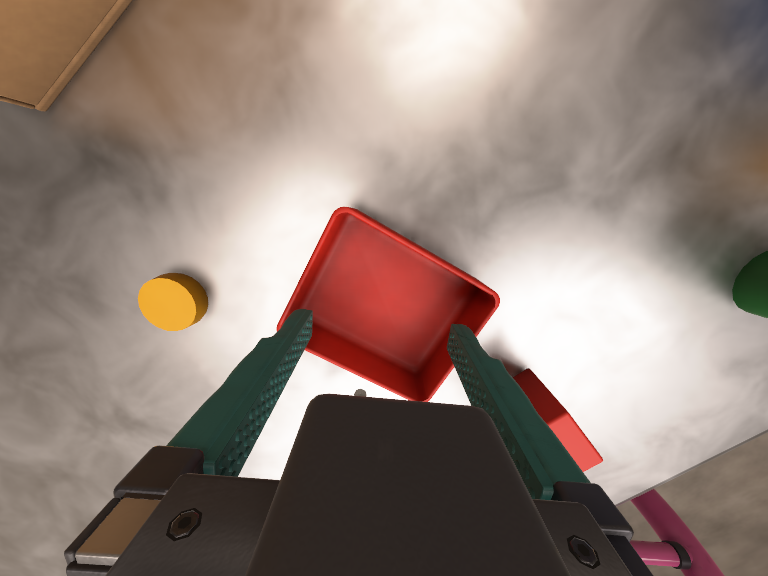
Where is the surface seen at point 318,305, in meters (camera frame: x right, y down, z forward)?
(-0.047, 0.012, 0.199)

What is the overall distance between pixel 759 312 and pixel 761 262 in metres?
0.034

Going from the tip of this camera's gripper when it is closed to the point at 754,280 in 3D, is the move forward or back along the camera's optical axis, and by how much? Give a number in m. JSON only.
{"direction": "forward", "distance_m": 0.021}

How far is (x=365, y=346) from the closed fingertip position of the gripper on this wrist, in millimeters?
47

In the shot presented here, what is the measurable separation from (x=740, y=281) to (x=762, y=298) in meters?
0.016

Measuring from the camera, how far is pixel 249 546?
0.144 ft

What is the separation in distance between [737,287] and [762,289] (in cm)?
1.3

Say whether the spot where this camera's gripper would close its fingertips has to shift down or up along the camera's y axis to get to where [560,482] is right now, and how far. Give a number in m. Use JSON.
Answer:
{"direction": "down", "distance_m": 0.024}

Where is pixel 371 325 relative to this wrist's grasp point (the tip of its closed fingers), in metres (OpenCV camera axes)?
(-0.007, 0.003, 0.037)

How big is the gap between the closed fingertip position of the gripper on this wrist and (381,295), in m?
0.036

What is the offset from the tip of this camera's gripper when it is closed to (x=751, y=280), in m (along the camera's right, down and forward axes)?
(0.249, -0.030, 0.022)

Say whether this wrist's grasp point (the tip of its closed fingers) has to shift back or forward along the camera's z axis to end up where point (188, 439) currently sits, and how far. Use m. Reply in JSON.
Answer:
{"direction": "back", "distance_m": 0.095}

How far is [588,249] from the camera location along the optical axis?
19.1 cm

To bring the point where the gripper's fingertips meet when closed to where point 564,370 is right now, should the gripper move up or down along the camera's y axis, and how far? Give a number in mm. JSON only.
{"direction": "down", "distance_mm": 40}

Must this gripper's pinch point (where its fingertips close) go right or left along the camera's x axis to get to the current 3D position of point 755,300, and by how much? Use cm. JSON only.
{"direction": "right", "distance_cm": 25.1}

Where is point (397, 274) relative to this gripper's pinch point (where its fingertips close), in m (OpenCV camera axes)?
(0.011, -0.034, 0.026)

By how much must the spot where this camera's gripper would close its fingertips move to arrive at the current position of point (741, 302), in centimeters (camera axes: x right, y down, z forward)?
(25.4, -1.5, 3.1)

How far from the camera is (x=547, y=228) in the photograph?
18.7 cm

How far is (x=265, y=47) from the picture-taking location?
15.7 cm

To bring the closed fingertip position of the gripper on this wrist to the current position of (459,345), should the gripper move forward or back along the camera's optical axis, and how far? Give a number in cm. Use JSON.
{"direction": "back", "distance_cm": 2.0}
